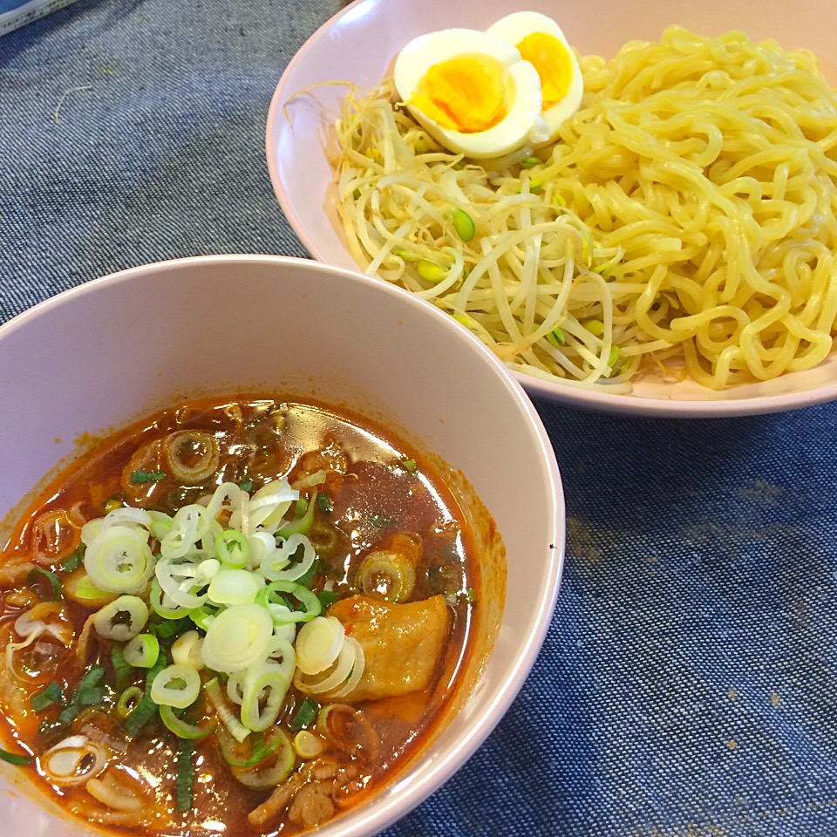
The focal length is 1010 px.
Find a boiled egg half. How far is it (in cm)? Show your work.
Pixel: (472, 91)
Endpoints: (402, 51), (547, 135)
Size in the image = sqrt((547 - 402)**2 + (135 - 51)**2) = 168 px
Physical size ~ 5.9 cm
Depth = focal length * physical size / size in the image = 1010 * 5.9 / 168 = 35.5 cm
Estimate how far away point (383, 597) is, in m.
0.24
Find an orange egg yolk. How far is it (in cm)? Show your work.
Pixel: (464, 93)
Endpoints: (411, 98), (505, 90)
Size in the image = sqrt((505 - 411)**2 + (98 - 90)**2) = 94 px
Physical size ~ 3.4 cm
Depth = focal length * physical size / size in the image = 1010 * 3.4 / 94 = 36.5 cm
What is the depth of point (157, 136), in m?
0.39
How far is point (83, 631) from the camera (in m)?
0.23
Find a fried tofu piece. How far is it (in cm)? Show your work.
Pixel: (394, 643)
Endpoints: (341, 700), (440, 595)
Size in the image = sqrt((440 - 341)**2 + (700 - 595)**2) = 144 px
Physical size ~ 3.4 cm
Depth = focal length * physical size / size in the image = 1010 * 3.4 / 144 = 23.8 cm
